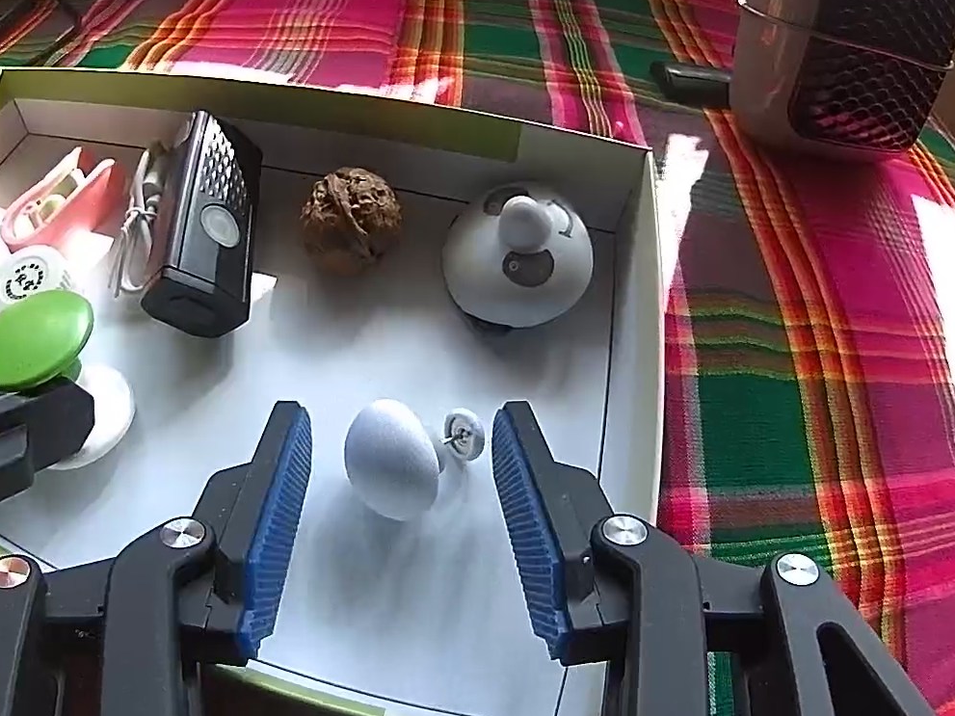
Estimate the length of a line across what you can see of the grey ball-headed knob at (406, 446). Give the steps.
Physical size ≈ 2.1 cm
Endpoints: (365, 408), (442, 479)
Size in pixels = √((442 − 365)² + (479 − 408)²) = 105 px
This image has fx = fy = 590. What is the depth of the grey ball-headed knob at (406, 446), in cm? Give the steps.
Distance = focal length × physical size ÷ size in pixels = 590 × 2.1 ÷ 105 = 11.8 cm
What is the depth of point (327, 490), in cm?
13.0
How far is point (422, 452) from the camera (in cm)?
11.2
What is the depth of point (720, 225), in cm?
18.8
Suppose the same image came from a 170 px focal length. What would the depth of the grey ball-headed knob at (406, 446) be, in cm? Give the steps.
Distance = focal length × physical size ÷ size in pixels = 170 × 2.1 ÷ 105 = 3.4 cm
